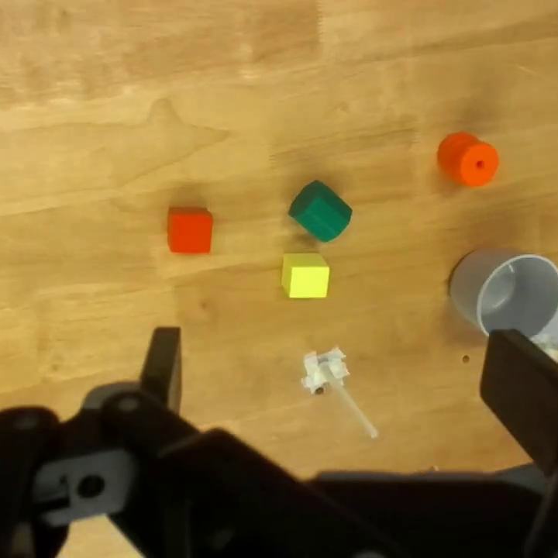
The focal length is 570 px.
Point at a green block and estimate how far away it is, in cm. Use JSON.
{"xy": [320, 210], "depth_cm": 46.5}
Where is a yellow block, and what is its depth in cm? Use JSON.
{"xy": [306, 268], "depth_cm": 48.9}
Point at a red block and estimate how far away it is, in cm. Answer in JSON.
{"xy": [189, 219], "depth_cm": 45.4}
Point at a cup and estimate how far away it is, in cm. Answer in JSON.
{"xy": [492, 272], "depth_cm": 49.7}
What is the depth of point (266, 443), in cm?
57.1
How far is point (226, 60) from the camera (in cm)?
45.2
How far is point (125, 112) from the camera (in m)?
0.448
